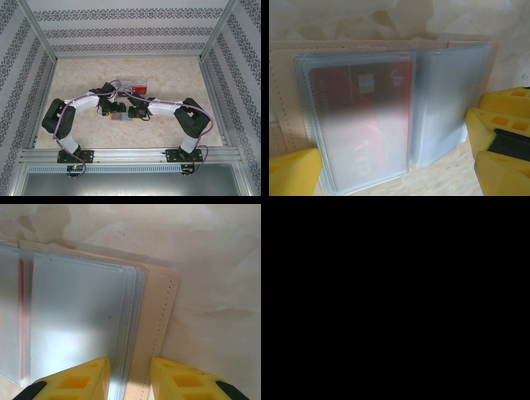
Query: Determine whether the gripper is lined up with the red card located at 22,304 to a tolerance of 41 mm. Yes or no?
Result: no
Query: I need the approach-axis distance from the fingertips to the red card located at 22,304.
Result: about 24 mm
